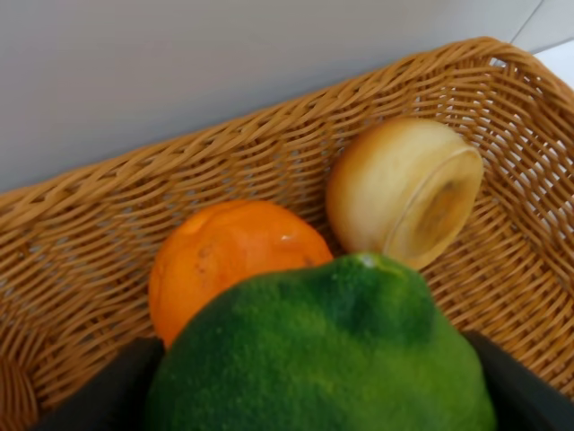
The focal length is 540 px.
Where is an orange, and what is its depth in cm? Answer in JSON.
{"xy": [229, 256], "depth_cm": 18.8}
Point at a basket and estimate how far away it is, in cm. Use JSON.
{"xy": [82, 225], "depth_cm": 20.3}
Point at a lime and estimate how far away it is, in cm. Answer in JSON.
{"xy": [323, 360], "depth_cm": 7.8}
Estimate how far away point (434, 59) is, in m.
0.248
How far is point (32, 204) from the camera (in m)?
0.189
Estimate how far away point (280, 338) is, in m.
0.080
